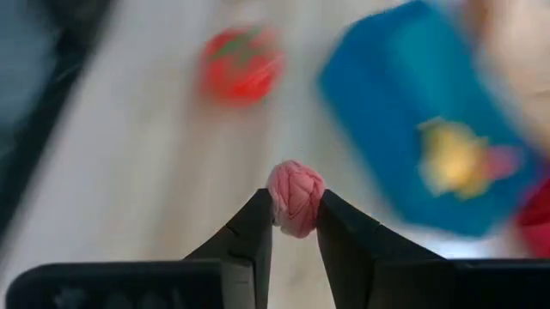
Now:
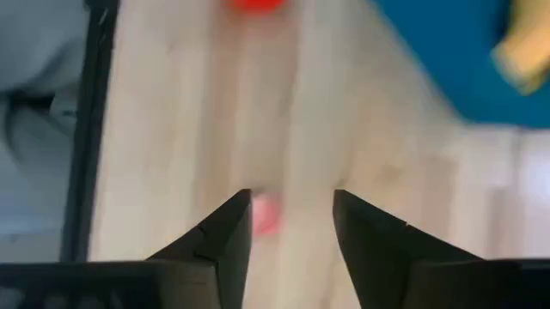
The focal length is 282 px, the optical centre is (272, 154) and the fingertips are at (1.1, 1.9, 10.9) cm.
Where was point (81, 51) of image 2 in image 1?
[31, 104]
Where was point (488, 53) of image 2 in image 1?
[416, 167]
